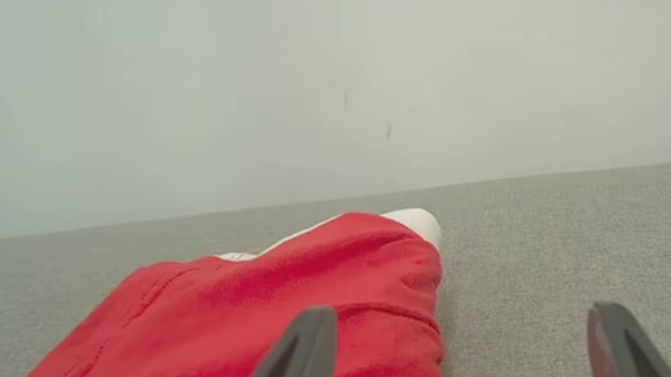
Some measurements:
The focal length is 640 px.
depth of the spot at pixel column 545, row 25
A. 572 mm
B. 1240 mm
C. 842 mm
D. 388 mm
A. 572 mm
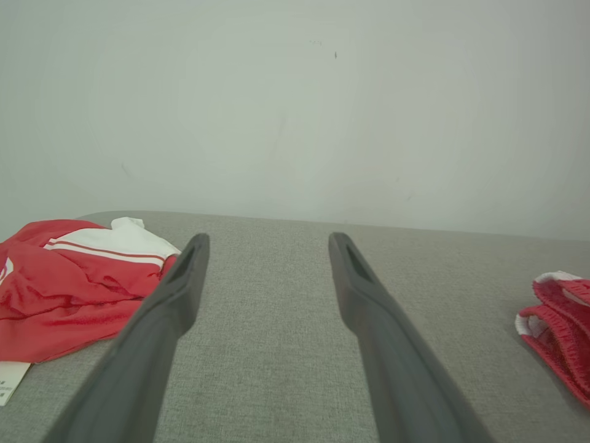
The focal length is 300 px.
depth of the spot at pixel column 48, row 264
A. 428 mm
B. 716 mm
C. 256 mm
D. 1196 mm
C. 256 mm
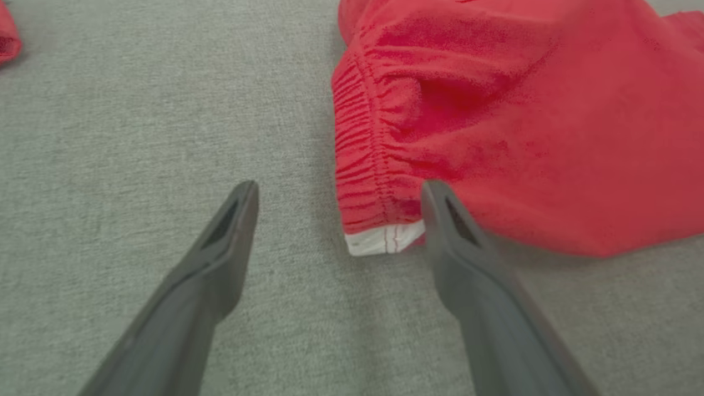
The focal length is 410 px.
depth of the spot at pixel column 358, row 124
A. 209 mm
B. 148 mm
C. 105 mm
B. 148 mm
